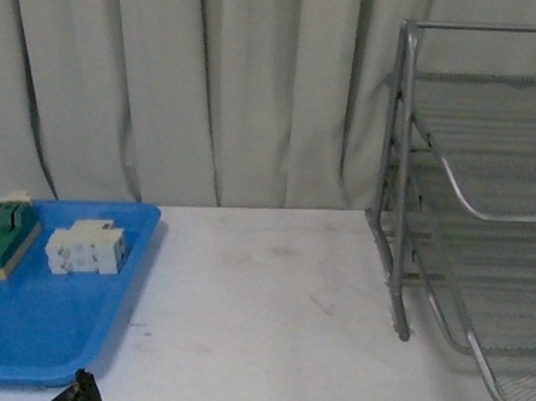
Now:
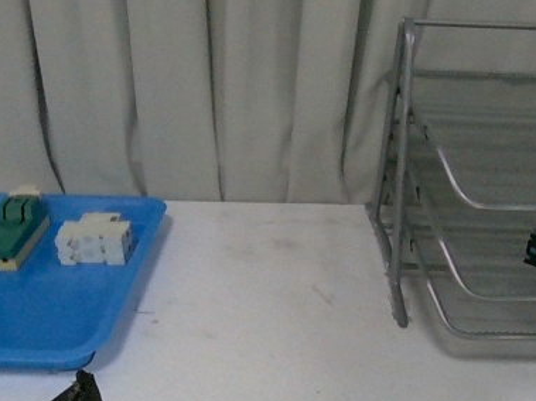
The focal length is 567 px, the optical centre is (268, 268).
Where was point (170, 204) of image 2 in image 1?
[165, 209]
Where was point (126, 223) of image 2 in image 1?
[119, 231]
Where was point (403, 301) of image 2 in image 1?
[405, 313]
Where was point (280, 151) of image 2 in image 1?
[278, 156]
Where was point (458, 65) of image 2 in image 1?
[461, 68]
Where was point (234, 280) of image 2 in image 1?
[230, 290]
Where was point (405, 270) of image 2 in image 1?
[406, 280]
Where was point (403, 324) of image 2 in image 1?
[405, 337]
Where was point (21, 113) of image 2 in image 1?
[12, 117]
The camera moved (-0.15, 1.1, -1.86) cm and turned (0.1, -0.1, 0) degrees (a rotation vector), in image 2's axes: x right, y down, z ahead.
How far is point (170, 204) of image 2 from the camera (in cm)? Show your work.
Match in image 1: (165, 209)
Lens distortion: small
Corrected for the turn = (165, 209) rotated by (-0.1, 0.1, 0) degrees = (166, 210)
Shift in y = 210 − 204 = 6 px, too small to triangulate
Estimated depth ≈ 78.0 cm
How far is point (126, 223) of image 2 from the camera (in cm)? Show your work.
Match in image 1: (119, 231)
Lens distortion: small
Corrected for the turn = (119, 231) rotated by (-0.1, 0.1, 0) degrees = (120, 232)
Shift in y = 232 − 223 = 9 px, too small to triangulate
Estimated depth ≈ 63.6 cm
